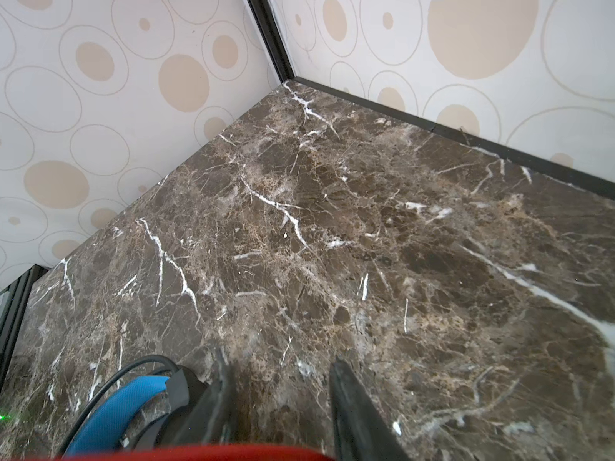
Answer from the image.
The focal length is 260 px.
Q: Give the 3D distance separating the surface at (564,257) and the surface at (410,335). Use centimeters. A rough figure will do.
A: 13
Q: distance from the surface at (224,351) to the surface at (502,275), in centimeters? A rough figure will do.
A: 26
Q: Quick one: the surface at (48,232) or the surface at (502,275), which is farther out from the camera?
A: surface at (48,232)
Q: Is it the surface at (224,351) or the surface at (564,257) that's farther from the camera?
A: surface at (224,351)
